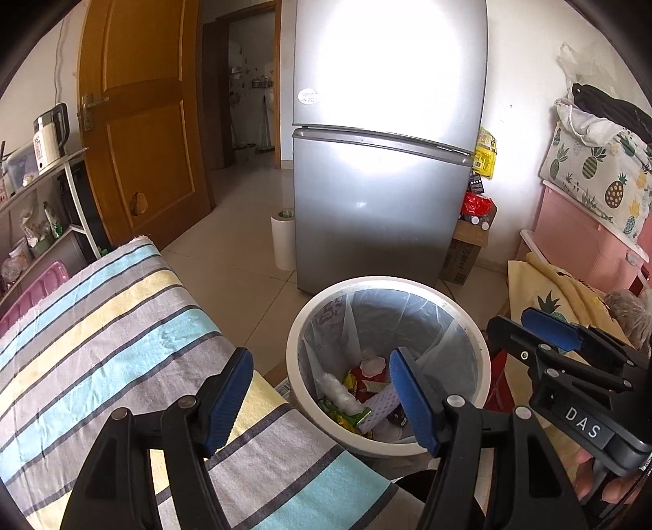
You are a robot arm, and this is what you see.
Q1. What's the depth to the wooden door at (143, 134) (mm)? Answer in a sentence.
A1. The wooden door at (143, 134) sits about 845 mm away.

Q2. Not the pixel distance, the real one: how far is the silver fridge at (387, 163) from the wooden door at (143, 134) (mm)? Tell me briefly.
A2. About 1198 mm.

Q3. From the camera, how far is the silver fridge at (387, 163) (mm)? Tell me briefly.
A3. Maybe 557 mm.

